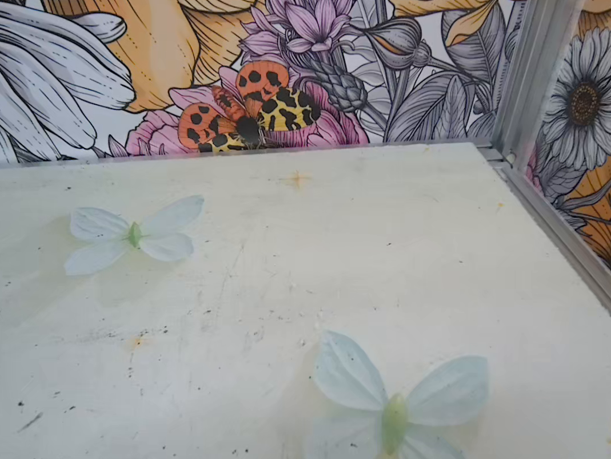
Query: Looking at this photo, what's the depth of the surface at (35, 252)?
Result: 12.5 inches
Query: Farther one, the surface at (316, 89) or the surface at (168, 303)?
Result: The surface at (316, 89)
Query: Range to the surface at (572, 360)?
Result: 8.3 inches
